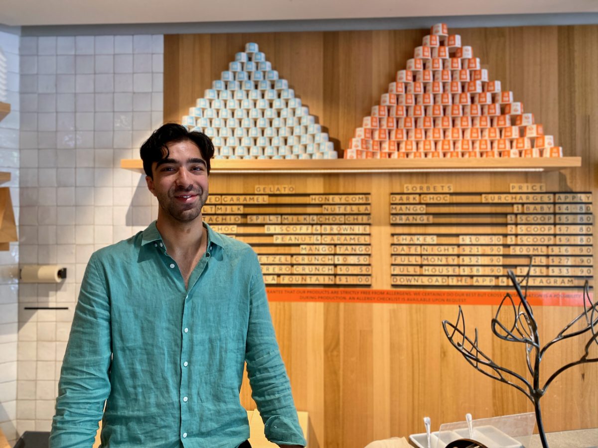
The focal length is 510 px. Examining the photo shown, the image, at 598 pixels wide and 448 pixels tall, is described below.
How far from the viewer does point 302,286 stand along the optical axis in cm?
333

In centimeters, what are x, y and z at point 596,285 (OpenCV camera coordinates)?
(184, 38, 317)

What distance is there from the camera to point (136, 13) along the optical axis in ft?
10.2

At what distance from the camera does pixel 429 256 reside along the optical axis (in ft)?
10.7

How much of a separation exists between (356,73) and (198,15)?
105cm

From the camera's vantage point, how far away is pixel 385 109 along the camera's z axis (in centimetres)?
318

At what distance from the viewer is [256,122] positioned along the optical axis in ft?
10.6

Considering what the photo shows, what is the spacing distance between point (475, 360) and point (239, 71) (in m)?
2.51

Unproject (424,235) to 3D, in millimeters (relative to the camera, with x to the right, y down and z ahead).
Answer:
(802, 71, 3264)

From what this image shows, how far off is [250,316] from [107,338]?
440 millimetres

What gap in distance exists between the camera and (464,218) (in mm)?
3242

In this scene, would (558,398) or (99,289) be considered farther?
(558,398)

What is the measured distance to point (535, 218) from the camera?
126 inches

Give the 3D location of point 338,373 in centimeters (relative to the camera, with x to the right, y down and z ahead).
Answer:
(25, 96, 329)

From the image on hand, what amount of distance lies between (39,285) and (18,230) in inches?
15.9

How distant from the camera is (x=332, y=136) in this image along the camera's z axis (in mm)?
3340

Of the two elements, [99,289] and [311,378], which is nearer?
[99,289]

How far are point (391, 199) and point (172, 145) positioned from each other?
1.93 meters

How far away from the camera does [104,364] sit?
1.51m

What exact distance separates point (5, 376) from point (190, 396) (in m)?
2.49
